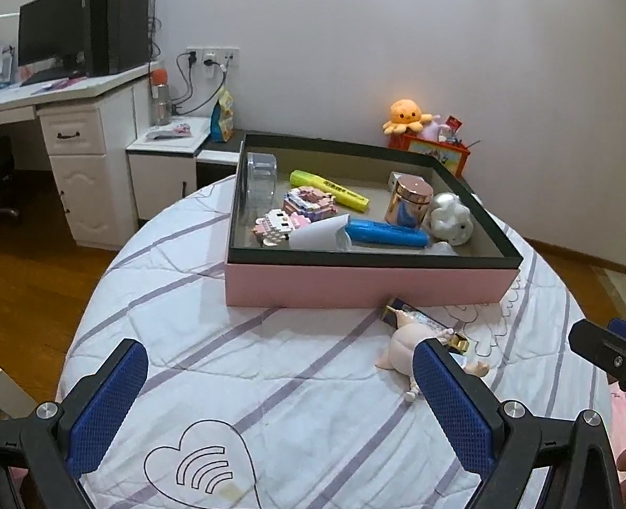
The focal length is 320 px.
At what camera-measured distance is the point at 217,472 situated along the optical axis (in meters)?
0.148

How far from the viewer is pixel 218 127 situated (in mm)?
1194

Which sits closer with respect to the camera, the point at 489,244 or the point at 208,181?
the point at 489,244

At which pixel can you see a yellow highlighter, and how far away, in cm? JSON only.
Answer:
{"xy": [330, 189], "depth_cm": 37.8}

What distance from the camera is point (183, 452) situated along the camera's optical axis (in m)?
0.152

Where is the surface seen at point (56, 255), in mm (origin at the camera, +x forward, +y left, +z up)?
(1111, 1139, -8)

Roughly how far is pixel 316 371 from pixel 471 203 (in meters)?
0.276

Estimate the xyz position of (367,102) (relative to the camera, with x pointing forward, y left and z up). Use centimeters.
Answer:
(131.2, -25.6, 67.2)

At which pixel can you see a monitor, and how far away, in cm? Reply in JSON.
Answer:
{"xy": [50, 32], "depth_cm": 82.6}

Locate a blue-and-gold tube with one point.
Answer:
(421, 318)

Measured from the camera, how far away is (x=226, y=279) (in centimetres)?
23.0

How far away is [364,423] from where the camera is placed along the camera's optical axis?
19.0cm

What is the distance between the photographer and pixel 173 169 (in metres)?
1.118

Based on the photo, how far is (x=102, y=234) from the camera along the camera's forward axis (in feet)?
3.749

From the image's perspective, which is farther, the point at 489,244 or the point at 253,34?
the point at 253,34

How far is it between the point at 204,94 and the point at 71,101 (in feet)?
2.046

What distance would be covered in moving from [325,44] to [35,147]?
1.821 m

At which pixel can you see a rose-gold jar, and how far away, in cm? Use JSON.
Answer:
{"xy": [408, 202], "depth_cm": 34.3}

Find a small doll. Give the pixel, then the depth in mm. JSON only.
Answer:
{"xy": [400, 349], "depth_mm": 214}

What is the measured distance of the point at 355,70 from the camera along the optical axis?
1.220m

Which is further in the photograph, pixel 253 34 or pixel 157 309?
pixel 253 34

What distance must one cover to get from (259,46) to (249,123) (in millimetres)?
369

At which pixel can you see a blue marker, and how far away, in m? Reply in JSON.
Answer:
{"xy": [385, 234], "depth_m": 0.332}
